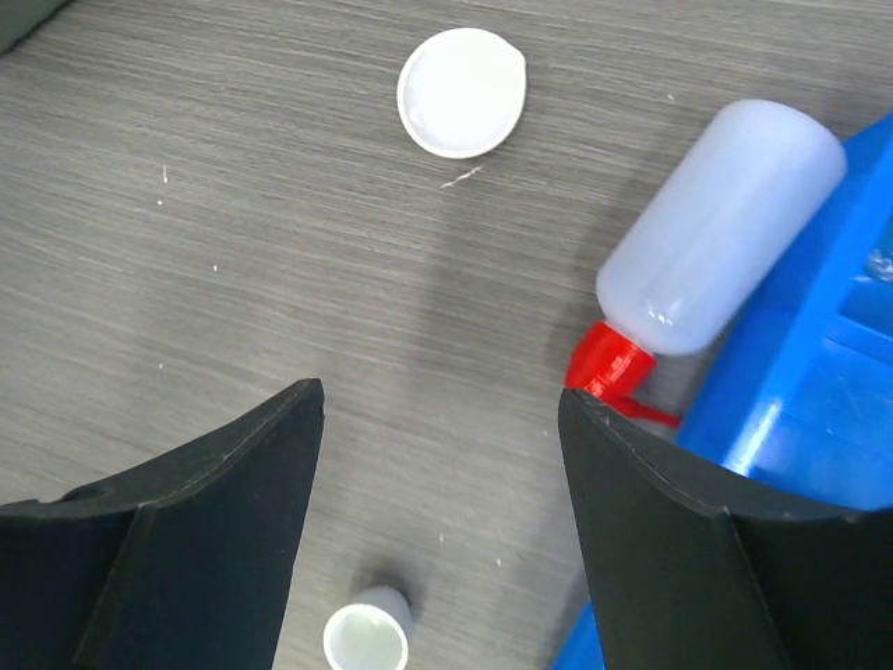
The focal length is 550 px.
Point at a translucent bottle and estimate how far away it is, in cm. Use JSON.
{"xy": [763, 166], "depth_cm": 22.0}
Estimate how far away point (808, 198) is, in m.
0.220
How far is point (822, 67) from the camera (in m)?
0.261
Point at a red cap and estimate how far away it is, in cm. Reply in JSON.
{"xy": [609, 366], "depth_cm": 24.8}
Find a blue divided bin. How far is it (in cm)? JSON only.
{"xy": [807, 447], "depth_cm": 26.8}
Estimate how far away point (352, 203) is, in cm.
31.2
